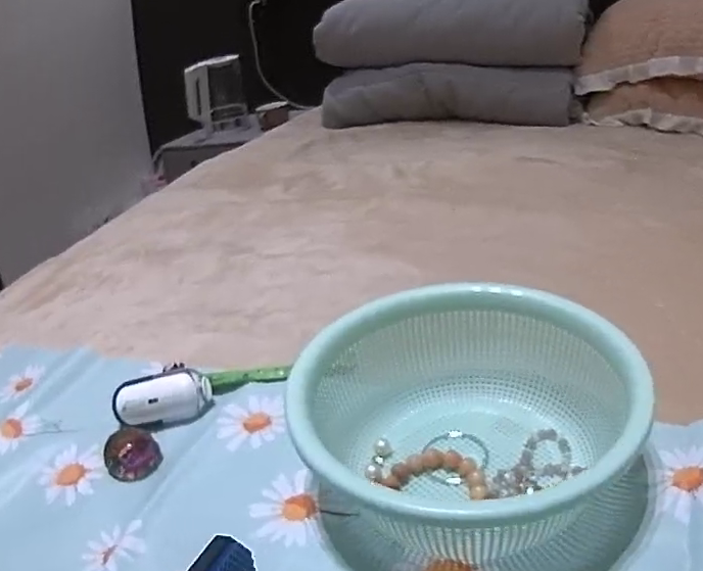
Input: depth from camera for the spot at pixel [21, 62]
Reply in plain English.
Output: 181.8 centimeters, roughly.
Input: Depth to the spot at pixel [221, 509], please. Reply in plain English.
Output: Somewhere near 38.1 centimeters.
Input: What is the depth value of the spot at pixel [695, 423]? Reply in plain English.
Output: Depth: 36.8 centimeters.
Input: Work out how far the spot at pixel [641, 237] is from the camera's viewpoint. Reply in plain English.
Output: The depth is 68.9 centimeters.
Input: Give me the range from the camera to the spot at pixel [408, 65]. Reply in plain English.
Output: Approximately 142.0 centimeters.
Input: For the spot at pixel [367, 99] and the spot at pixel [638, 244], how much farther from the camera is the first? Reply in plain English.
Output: Looks like 78.8 centimeters.
